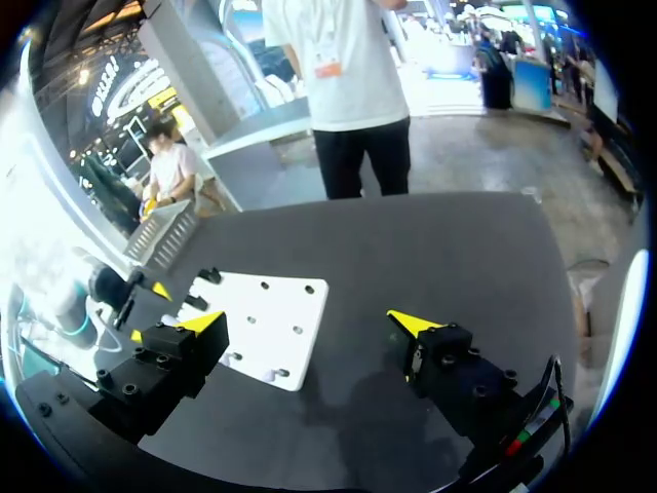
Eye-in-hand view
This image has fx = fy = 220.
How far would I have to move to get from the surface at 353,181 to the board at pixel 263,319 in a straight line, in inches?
27.0 in.
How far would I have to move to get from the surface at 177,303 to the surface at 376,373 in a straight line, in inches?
16.7 in.
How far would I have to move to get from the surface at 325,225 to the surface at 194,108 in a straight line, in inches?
112.0 in.
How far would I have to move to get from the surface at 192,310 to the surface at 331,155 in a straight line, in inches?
26.0 in.
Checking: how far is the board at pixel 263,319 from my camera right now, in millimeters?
296 mm.
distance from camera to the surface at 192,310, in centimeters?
36.2 cm.
